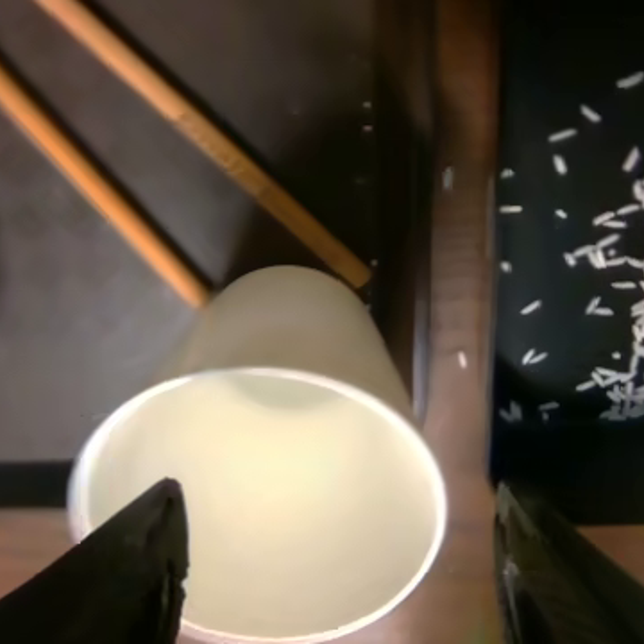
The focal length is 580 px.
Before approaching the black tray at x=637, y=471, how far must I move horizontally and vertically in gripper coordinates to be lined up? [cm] The gripper should go 10.4 cm right and 5.9 cm down.
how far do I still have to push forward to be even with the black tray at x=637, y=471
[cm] That'd be 8.8 cm.
